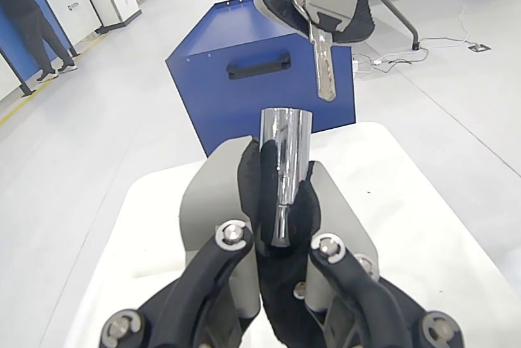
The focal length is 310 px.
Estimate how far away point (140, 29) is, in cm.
512.3
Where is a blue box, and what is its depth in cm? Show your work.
Position in the image: (238, 64)
Opposite edges: (177, 86), (350, 50)
Span in pixels = √((350 − 177)² + (86 − 50)²) = 177 px
Actual span ≈ 39.9 cm
Distance from the camera = focal length × actual span ÷ span in pixels = 310 × 39.9 ÷ 177 = 69.9 cm
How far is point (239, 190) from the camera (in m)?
0.094
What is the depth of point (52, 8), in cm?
424.0
